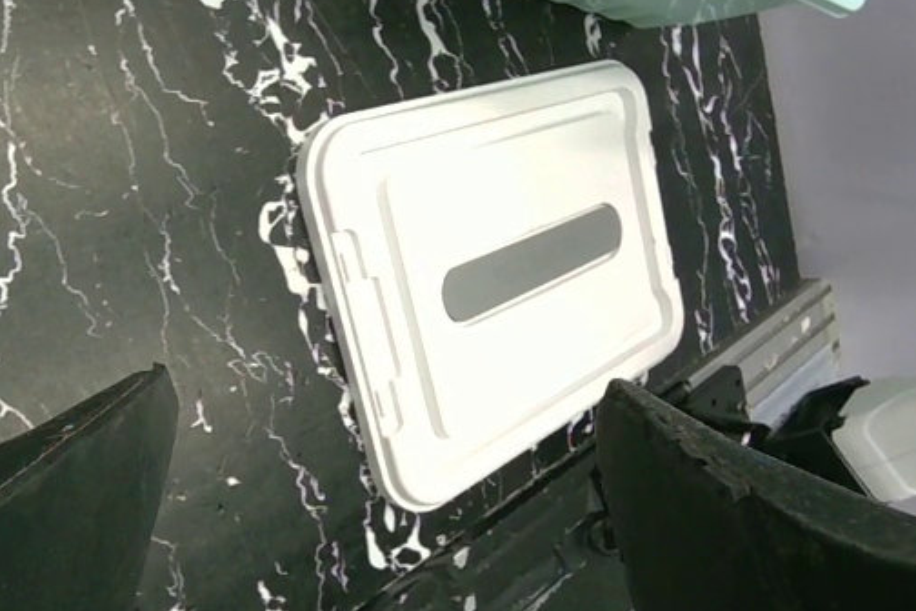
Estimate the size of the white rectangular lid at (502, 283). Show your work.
True size ≈ 20.9 cm
Opposite edges: (461, 94), (536, 440)
Apparent size = sqrt((536 - 461)^2 + (440 - 94)^2) = 354 px
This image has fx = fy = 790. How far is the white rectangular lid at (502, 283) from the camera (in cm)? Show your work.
Depth = focal length * true size / apparent size = 790 * 20.9 / 354 = 46.6 cm
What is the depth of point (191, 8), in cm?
35.3
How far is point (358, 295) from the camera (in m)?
0.40
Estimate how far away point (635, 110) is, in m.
0.54
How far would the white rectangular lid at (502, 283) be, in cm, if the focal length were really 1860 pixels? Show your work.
Depth = focal length * true size / apparent size = 1860 * 20.9 / 354 = 109.8 cm
